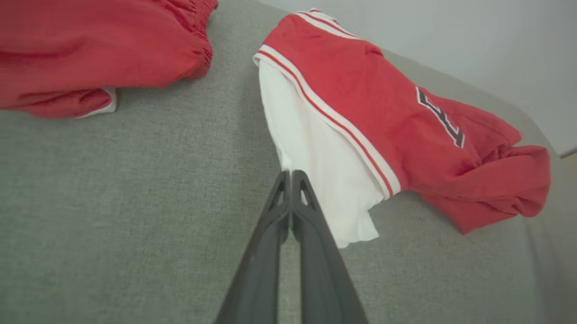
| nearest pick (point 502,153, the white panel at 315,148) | The white panel at 315,148 |
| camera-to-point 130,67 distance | 143 millimetres |
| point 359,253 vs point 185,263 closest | Point 185,263 |
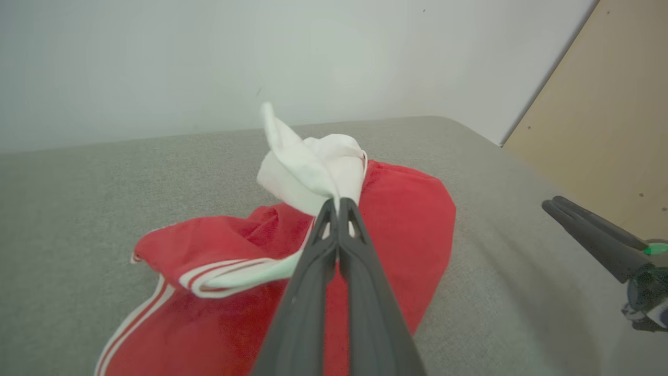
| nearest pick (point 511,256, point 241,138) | Point 511,256 |
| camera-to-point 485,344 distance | 221 millimetres |
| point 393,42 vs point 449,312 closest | Point 449,312 |
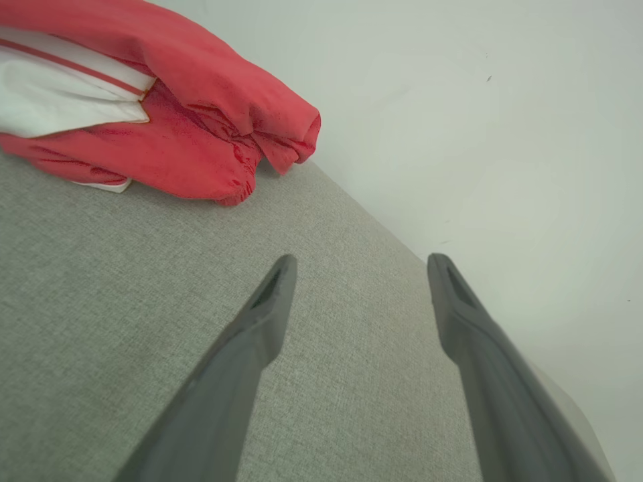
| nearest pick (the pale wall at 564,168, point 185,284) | Point 185,284 |
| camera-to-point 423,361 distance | 301 millimetres |
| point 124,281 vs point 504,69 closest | Point 124,281 |
